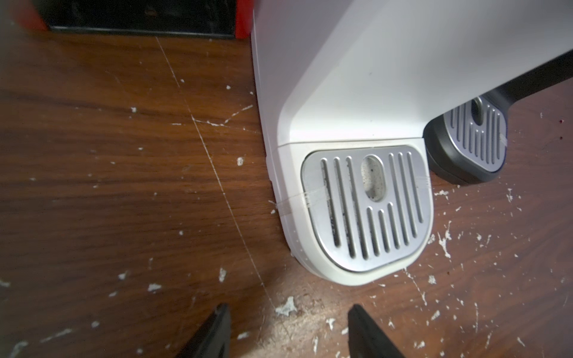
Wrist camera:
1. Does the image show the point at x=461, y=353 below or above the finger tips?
below
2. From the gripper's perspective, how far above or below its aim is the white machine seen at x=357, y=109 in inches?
3.0 inches up
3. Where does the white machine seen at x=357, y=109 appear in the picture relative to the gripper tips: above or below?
above
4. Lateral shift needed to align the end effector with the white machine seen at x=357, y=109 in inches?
1.5 inches right
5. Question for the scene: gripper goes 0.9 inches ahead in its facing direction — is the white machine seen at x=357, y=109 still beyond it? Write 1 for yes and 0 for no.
1
